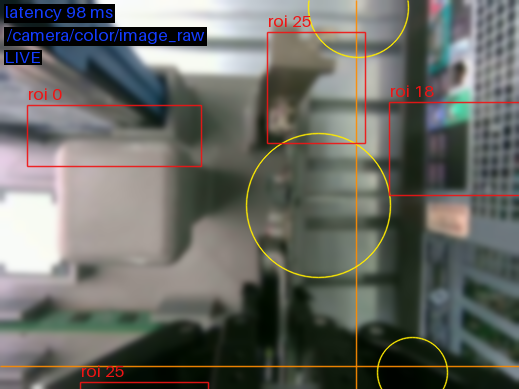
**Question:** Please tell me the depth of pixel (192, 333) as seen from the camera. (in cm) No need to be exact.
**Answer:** 10 cm

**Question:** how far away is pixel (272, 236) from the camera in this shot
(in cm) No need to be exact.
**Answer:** 15 cm

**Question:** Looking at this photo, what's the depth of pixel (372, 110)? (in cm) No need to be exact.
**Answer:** 22 cm

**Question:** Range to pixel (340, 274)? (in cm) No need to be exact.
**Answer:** 22 cm

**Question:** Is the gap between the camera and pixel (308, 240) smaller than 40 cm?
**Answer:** Yes

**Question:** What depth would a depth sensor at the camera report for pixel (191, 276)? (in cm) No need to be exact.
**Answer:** 21 cm

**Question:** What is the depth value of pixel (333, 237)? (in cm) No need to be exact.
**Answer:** 22 cm

